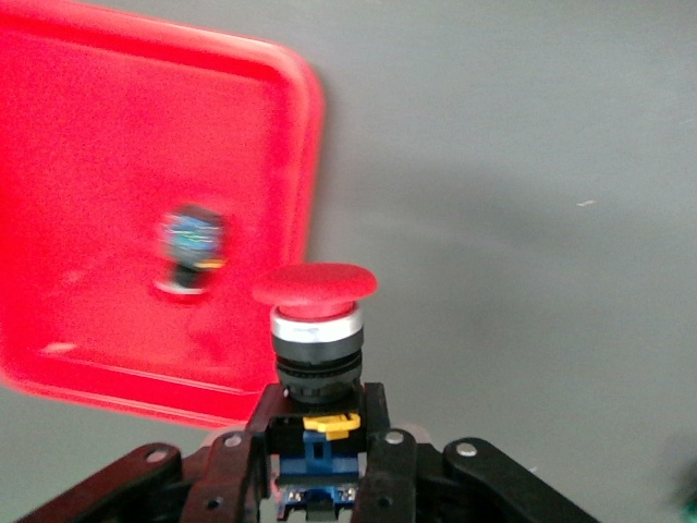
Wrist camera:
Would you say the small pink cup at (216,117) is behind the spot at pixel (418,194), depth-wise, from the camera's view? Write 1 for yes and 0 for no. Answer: No small pink cup in view, so I can't say.
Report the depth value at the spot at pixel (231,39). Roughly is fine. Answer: Roughly 10 in.
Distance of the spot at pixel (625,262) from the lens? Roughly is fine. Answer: The camera is 13 in from the spot at pixel (625,262).
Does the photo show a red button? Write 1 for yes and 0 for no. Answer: 1
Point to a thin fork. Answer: I can't tell, because I don't see any thin fork.
